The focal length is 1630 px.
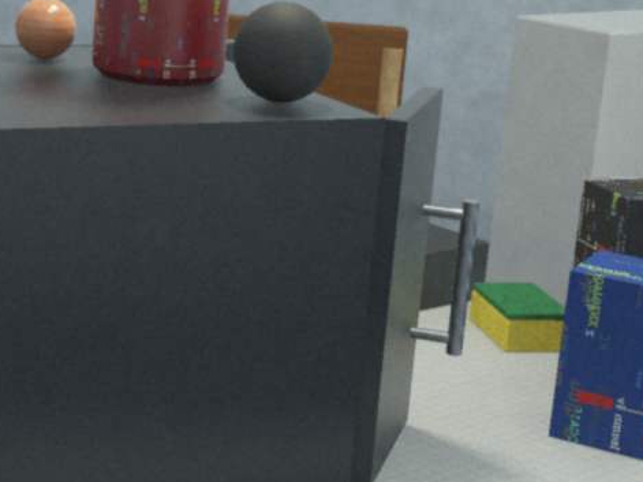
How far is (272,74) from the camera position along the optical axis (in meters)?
0.951

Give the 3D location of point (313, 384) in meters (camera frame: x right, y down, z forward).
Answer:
(-0.005, 0.086, 0.984)

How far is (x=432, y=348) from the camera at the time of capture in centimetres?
131.1

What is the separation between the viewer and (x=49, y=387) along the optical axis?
89.2 cm

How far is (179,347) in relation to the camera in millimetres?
928

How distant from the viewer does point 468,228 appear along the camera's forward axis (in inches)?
41.96

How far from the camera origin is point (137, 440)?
0.930 metres

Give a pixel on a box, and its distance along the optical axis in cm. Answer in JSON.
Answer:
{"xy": [625, 354], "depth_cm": 110.9}

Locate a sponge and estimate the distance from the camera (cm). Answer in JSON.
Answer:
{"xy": [518, 316], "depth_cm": 131.1}

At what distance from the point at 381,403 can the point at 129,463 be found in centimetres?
17.3

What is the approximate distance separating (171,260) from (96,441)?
11.2 centimetres

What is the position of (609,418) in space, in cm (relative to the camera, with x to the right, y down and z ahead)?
(19.6, 12.1, 112.3)

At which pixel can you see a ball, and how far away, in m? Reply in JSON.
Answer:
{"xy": [283, 52], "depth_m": 0.946}

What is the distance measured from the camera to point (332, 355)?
0.986 m

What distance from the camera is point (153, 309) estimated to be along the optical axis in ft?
2.994
